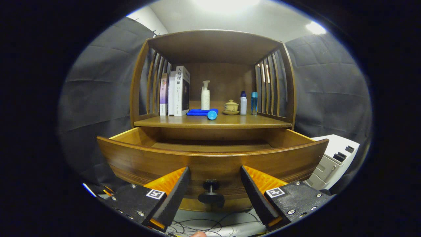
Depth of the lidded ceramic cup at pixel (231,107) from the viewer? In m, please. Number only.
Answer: 0.510
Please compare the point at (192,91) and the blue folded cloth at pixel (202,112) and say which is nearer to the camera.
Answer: blue folded cloth at pixel (202,112)
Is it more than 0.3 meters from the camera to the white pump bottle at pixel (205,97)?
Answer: yep
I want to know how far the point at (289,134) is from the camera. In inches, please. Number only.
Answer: 10.7
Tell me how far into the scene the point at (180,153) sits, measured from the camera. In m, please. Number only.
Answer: 0.135
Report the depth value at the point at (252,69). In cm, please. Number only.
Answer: 58.3
